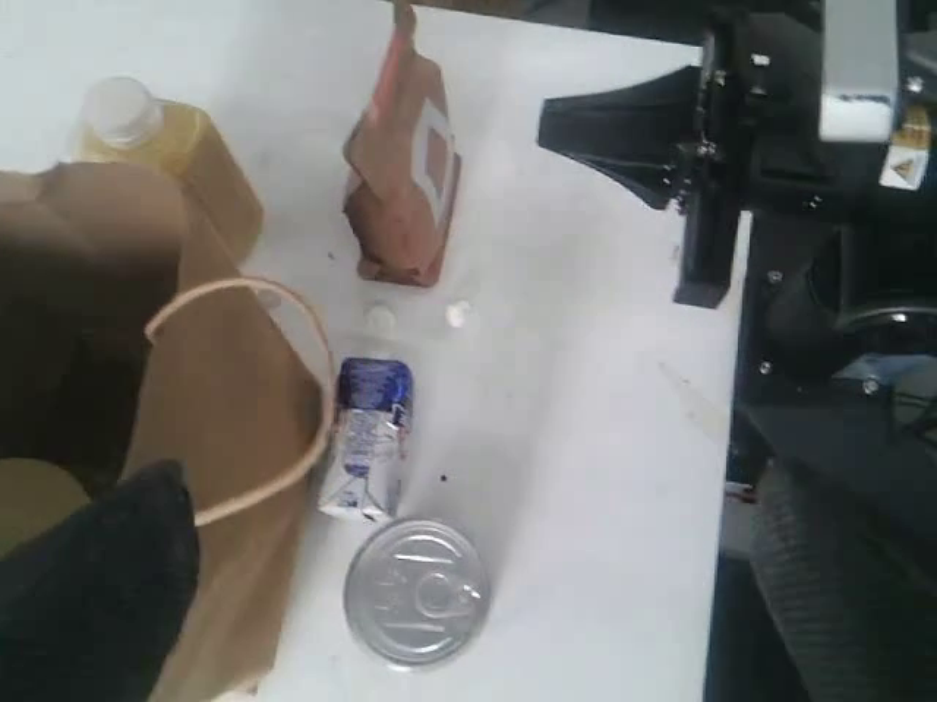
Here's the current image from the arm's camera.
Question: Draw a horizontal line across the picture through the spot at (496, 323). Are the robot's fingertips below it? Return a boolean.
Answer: True

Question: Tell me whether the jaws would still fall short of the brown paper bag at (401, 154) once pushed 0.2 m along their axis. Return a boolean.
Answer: True

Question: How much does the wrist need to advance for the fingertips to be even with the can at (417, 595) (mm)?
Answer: 192

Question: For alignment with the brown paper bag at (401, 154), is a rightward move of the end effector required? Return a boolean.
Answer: False

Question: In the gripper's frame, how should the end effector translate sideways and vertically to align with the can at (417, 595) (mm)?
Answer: left: 26, then down: 188

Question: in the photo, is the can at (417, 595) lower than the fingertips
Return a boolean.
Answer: True

